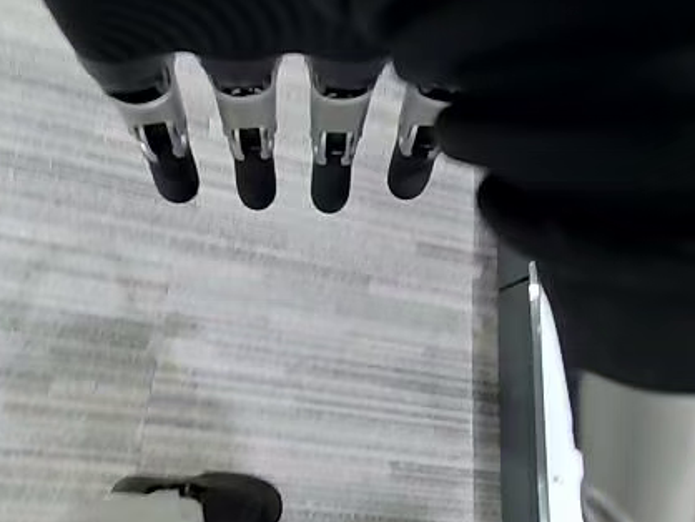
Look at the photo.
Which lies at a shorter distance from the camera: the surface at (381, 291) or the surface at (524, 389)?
Looking at the surface at (381, 291) and the surface at (524, 389), what sits nearer the lens is the surface at (524, 389).
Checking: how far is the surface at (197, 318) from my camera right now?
As far as I can tell, the surface at (197, 318) is 59.7 centimeters from the camera.
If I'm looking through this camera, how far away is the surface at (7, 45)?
The estimated depth of the surface at (7, 45) from the camera is 63.2 centimeters.
